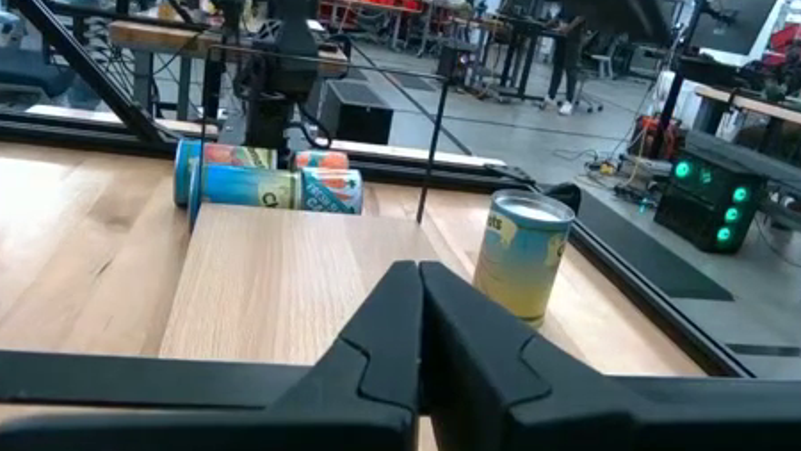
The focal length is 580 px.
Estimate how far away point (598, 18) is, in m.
0.41
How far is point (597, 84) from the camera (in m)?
5.18
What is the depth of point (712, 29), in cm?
376.9
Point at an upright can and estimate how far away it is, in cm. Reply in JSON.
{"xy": [525, 252], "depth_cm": 45.8}
